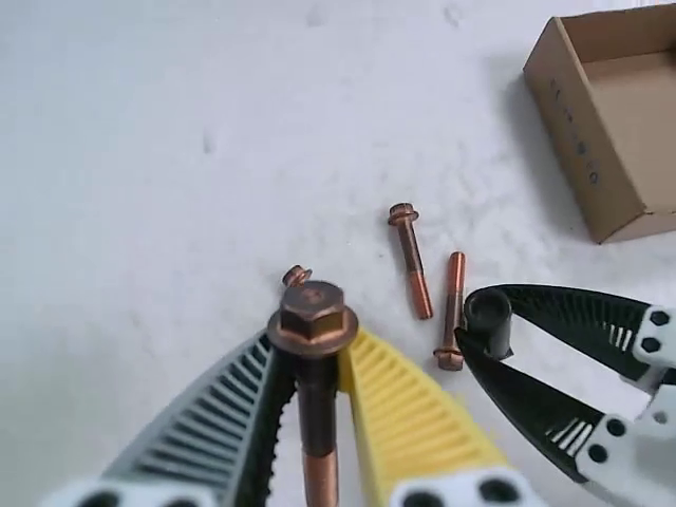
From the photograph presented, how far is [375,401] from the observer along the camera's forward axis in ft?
0.319

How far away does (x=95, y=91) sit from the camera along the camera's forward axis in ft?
1.267

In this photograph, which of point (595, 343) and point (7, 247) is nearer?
point (595, 343)

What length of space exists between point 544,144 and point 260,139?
0.712 feet

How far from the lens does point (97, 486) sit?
76 mm

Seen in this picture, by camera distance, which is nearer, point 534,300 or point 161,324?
point 534,300

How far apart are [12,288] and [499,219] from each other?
1.100 feet

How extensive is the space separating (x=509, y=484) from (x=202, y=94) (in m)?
0.379

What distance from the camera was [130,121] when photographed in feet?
1.221

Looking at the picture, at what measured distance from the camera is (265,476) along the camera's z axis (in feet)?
0.296

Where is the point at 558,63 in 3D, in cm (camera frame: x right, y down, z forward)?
(16.1, -14.1, 35.3)

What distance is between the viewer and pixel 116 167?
35.5cm

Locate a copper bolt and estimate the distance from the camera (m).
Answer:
(312, 316), 0.110 m

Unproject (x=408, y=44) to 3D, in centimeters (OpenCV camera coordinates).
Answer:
(5.8, -18.0, 40.8)

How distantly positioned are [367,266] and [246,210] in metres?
0.095

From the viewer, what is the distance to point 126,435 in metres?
0.282

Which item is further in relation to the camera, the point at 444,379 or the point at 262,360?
the point at 444,379

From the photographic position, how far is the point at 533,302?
8.00 inches
